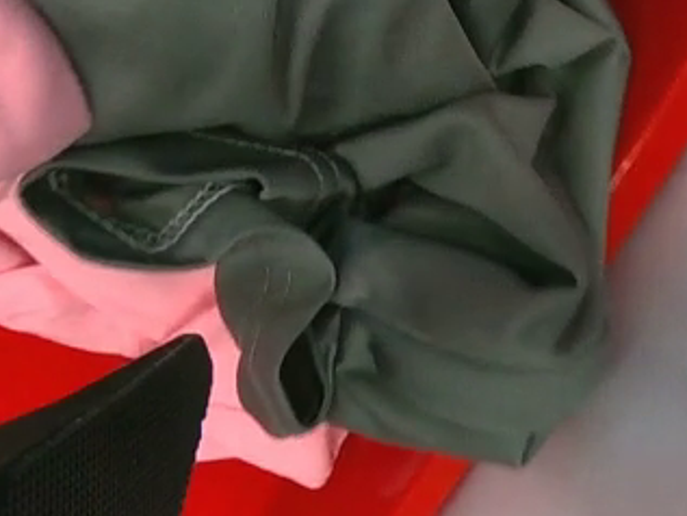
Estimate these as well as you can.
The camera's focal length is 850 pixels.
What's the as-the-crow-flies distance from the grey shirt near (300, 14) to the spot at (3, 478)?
approximately 104mm
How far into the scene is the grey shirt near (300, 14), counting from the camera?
approximately 160mm
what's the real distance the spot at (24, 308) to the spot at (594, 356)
approximately 167mm
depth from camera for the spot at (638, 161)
approximately 193mm
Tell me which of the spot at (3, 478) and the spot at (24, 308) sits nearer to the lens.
the spot at (3, 478)
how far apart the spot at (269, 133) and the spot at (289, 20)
approximately 24mm
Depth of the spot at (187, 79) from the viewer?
approximately 162mm
